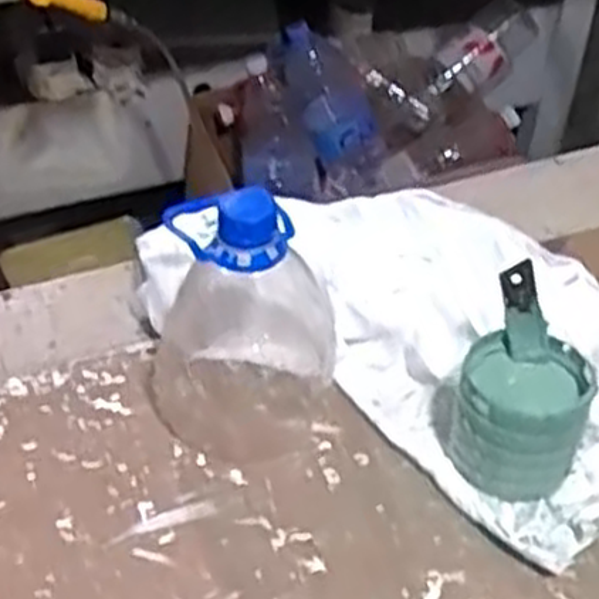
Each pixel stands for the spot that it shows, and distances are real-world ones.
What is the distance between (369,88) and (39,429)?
1.074 m

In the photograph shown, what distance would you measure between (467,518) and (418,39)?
127.7 centimetres

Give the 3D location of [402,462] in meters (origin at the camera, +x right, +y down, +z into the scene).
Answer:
(0.055, 0.087, 0.579)

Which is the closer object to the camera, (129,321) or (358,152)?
(129,321)

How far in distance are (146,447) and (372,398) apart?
5.15 inches

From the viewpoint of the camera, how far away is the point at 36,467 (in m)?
0.563

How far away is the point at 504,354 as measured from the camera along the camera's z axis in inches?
22.54

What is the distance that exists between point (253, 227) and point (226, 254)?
0.079 feet

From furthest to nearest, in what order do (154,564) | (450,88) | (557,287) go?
1. (450,88)
2. (557,287)
3. (154,564)

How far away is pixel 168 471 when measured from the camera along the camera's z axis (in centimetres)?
56.4

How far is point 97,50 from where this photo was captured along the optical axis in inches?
58.84

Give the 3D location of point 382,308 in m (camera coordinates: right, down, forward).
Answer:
(0.049, 0.005, 0.626)

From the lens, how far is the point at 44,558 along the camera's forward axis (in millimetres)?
521

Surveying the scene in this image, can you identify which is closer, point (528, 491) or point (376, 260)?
point (528, 491)

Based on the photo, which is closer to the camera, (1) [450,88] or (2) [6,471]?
(2) [6,471]

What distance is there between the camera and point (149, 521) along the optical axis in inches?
21.32

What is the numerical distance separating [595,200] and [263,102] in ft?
2.974

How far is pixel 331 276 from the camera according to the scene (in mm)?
638

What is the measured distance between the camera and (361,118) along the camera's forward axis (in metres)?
1.572

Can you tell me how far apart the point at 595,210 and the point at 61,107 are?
40.06 inches

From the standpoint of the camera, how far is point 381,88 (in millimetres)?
1552

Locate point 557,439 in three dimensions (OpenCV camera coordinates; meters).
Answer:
(0.127, 0.068, 0.539)

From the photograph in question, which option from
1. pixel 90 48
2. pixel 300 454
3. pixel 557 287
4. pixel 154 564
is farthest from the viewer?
pixel 90 48
